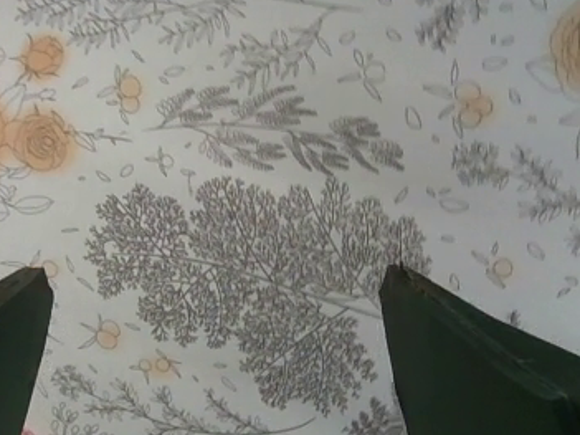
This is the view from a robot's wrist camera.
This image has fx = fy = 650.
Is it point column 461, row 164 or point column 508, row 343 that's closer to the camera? point column 508, row 343
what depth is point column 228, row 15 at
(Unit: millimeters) 270
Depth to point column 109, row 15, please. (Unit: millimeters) 278
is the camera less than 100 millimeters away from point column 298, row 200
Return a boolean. False
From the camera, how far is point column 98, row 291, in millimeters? 305
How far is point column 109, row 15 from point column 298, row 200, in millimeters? 117
